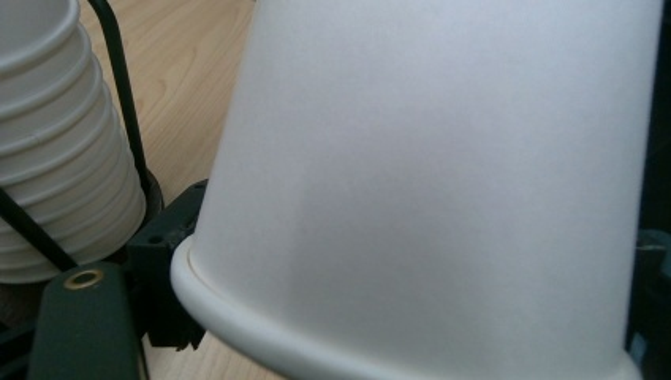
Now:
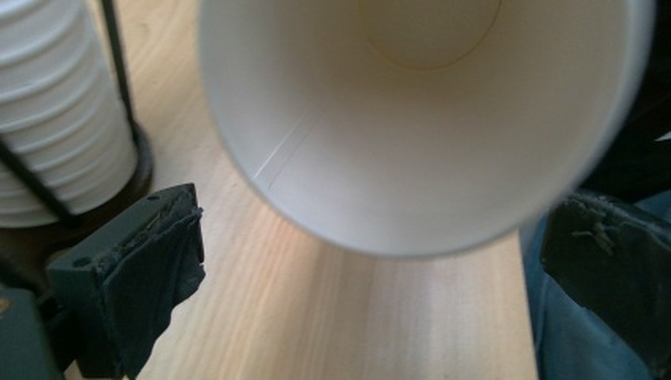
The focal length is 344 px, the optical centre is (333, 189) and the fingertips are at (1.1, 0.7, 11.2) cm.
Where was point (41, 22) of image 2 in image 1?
[46, 72]
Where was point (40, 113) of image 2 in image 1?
[43, 163]
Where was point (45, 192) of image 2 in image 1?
[49, 245]
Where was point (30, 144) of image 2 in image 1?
[32, 196]
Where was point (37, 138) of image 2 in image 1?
[39, 190]
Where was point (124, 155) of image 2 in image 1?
[134, 203]
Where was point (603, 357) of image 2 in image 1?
out of view
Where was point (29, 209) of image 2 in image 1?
[31, 264]
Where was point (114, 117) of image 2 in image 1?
[122, 166]
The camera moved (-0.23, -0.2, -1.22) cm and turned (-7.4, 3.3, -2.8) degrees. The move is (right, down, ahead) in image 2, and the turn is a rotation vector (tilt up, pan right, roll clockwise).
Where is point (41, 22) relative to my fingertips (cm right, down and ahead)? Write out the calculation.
Match in image 1: (46, 72)
Lens distortion: small
With the camera's turn undone = (46, 72) rotated by (7.4, -3.3, 2.8) degrees = (0, -5)
Parallax in x = 0 − 41 = -41 px
Pixels from centre = 0 − 333 = -333 px
Depth = (focal length × move right − pixels from centre × move ahead) ÷ parallax = (344 × (-0.23) − (-333) × (-1.22)) ÷ (-41) = (-79.12 − 406.26) ÷ (-41) = -485.38 ÷ (-41) = 11.8 cm
Right of the camera = (x − centre x) × depth ÷ focal length = (41 − 333) × 11.8 ÷ 344 = -10.0 cm
Down from the camera = (y − centre y) × depth ÷ focal length = (22 − 189) × 11.8 ÷ 344 = -5.7 cm
From the fingertips = (right, down, depth) − fingertips = (-10.0, -5.7, 11.8) − (1.1, 0.7, 11.2) = (-11.1, -6.4, 0.6) cm
Between the fingers? no
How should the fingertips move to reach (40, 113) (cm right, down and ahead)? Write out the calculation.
Match in image 1: (43, 163)
Lens distortion: small
With the camera's turn undone = (43, 163) rotated by (7.4, -3.3, 2.8) degrees = (3, 99)
Parallax in x = 3 − 40 = -37 px
Pixels from centre = 3 − 333 = -330 px
Depth = (focal length × move right − pixels from centre × move ahead) ÷ parallax = (344 × (-0.23) − (-330) × (-1.22)) ÷ (-37) = (-79.12 − 402.6) ÷ (-37) = -481.72 ÷ (-37) = 13.0 cm
Right of the camera = (x − centre x) × depth ÷ focal length = (40 − 333) × 13.0 ÷ 344 = -11.1 cm
Down from the camera = (y − centre y) × depth ÷ focal length = (113 − 189) × 13.0 ÷ 344 = -2.9 cm
From the fingertips = (right, down, depth) − fingertips = (-11.1, -2.9, 13.0) − (1.1, 0.7, 11.2) = (-12.2, -3.6, 1.8) cm
Between the fingers? no
